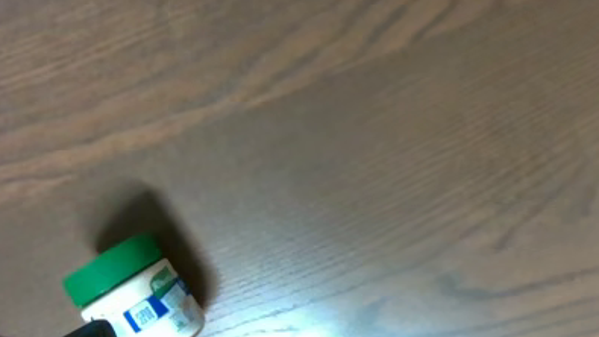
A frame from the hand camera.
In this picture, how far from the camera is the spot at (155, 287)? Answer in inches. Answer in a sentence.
It's about 13.5 in away.

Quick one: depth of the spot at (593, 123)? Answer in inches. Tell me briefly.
14.6 in or so.

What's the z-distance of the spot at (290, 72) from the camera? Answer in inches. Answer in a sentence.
It's 15.4 in away.

